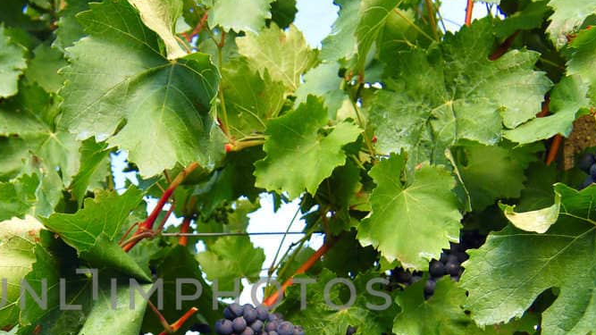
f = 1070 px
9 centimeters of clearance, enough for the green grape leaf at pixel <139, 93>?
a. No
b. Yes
a
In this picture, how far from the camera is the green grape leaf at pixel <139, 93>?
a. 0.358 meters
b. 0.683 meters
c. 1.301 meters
b
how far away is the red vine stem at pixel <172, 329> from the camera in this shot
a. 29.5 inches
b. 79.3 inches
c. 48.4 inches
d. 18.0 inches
a
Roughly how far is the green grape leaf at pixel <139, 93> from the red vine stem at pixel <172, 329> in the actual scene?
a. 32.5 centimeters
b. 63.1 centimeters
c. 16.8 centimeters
c
